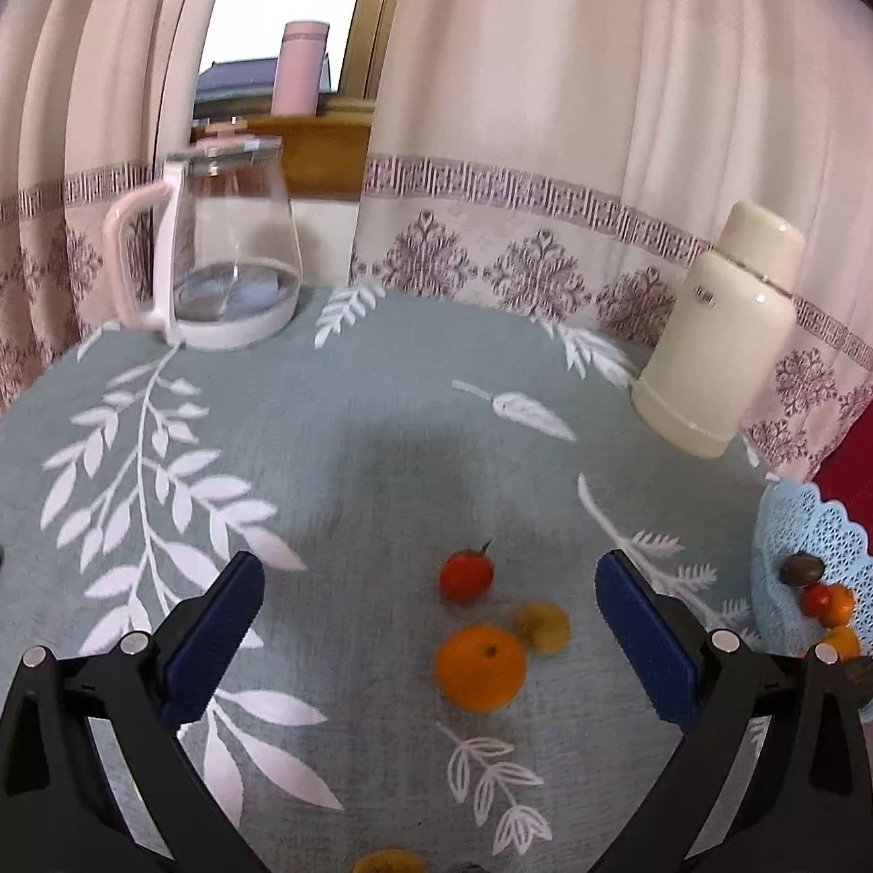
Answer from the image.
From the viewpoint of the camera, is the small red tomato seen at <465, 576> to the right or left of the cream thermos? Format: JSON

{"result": "left"}

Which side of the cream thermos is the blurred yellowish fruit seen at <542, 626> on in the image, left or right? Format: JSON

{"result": "left"}

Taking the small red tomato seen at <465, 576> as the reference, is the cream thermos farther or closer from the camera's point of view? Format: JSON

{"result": "farther"}

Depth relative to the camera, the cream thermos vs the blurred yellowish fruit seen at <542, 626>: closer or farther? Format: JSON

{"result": "farther"}

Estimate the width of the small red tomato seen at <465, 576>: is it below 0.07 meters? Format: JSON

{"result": true}

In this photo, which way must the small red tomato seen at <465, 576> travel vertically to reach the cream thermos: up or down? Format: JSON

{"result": "up"}

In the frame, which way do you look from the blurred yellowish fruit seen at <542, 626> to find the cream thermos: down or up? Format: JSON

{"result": "up"}

